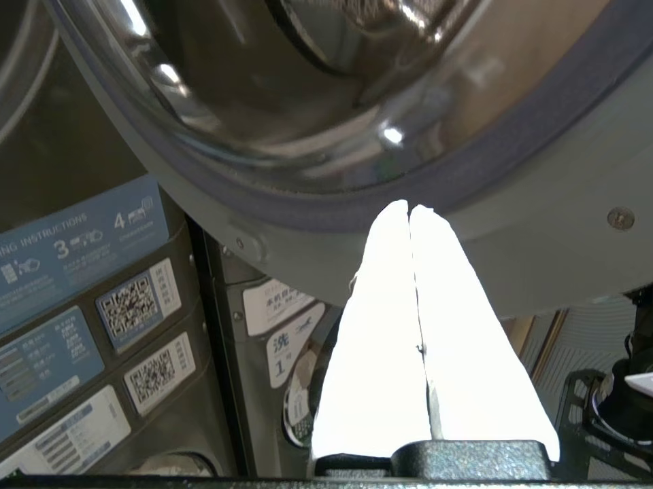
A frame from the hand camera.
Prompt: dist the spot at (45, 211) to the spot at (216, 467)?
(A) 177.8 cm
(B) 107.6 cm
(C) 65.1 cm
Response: C

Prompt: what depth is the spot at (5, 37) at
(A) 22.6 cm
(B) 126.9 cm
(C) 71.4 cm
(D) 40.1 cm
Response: D

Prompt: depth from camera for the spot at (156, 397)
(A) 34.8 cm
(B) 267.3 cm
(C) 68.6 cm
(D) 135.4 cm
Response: C

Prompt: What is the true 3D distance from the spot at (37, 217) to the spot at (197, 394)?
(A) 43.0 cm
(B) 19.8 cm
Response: A

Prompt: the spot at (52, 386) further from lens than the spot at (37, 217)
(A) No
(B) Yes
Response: B

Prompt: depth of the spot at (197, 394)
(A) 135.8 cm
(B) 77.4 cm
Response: B

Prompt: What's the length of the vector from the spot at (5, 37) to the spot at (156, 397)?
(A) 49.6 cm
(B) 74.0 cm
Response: A

